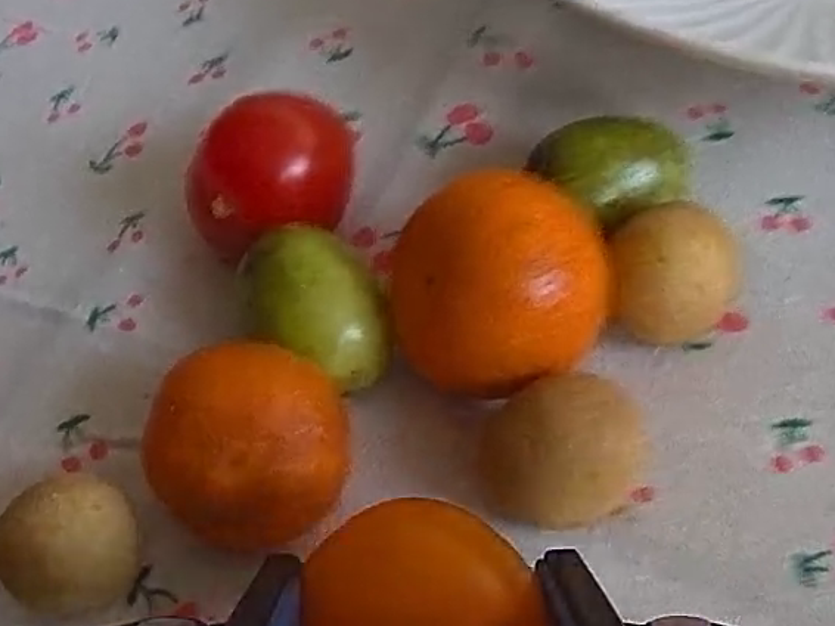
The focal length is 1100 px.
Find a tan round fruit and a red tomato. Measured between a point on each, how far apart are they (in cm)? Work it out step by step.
Tan round fruit: pixel (674, 272), depth ≈ 20.2 cm
Red tomato: pixel (269, 173), depth ≈ 22.1 cm
Offset in the image plane ≈ 8.1 cm
Depth offset = 22.1 − 20.2 = 1.9 cm
Distance = √(offset in the image plane² + depth offset²) = √(8.1² + 1.9²) = 8.3 cm
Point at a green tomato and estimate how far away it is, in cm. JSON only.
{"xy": [612, 169], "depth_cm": 21.8}
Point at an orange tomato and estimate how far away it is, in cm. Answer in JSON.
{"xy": [428, 616], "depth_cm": 12.6}
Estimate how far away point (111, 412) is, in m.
0.220
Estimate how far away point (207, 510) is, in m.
0.184
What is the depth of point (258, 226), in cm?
22.3
